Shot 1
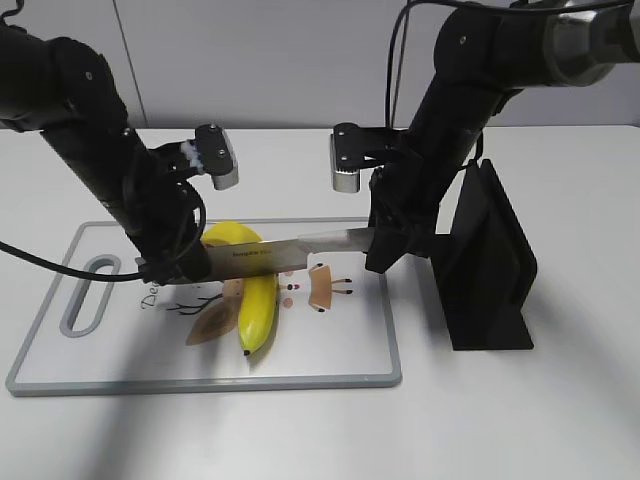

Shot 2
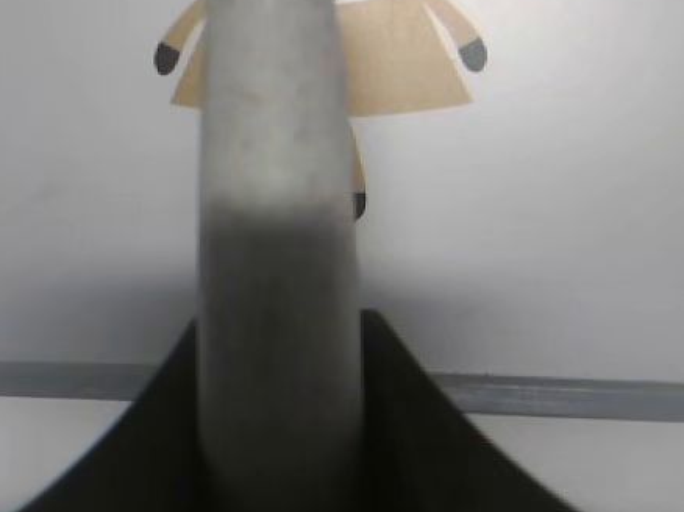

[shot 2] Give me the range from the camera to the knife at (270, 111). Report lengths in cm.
Roughly 8.9 centimeters
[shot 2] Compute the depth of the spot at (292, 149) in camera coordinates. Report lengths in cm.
Roughly 8.9 centimeters
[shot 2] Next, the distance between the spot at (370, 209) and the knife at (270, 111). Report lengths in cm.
Roughly 6.8 centimeters
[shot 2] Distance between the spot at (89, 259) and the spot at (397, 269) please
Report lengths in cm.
Roughly 6.6 centimeters
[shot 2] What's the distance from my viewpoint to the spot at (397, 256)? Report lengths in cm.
Roughly 15.6 centimeters
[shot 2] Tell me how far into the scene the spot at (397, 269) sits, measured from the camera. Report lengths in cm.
Roughly 15.7 centimeters
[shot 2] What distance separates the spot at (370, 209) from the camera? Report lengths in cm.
Roughly 15.5 centimeters
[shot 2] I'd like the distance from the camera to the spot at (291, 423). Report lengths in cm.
Roughly 8.9 centimeters
